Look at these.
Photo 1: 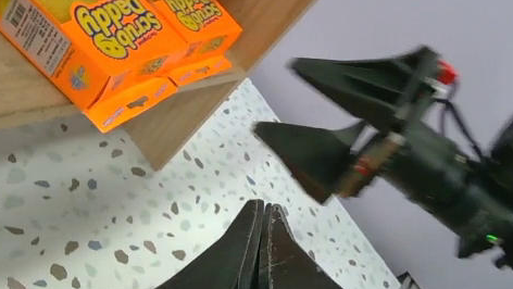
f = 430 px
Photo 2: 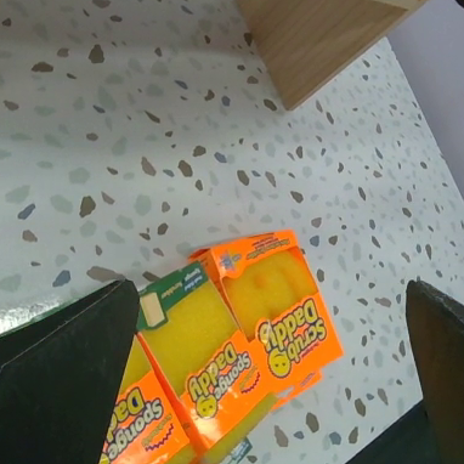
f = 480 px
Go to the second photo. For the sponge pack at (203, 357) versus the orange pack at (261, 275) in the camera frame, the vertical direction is down.
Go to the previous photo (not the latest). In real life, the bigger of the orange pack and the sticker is the orange pack.
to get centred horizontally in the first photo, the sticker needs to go right.
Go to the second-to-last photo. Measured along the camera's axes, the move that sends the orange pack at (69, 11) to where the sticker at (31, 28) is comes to 22 millimetres left, 14 millimetres down and 7 millimetres back.
